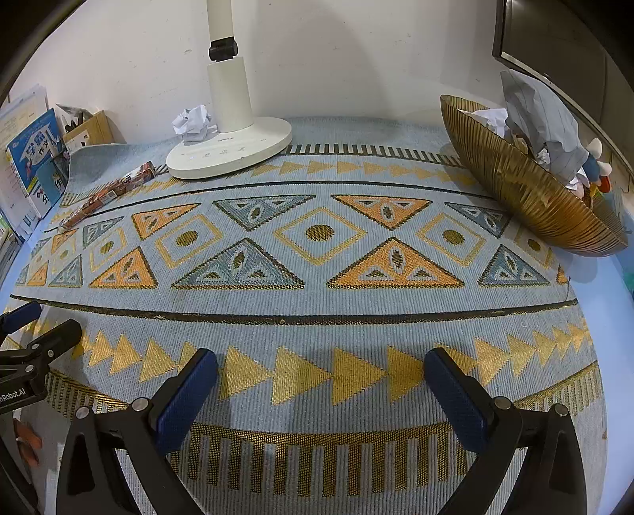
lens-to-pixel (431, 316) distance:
0.12 m
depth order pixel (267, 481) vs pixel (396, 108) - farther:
pixel (396, 108)
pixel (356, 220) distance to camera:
0.17 m
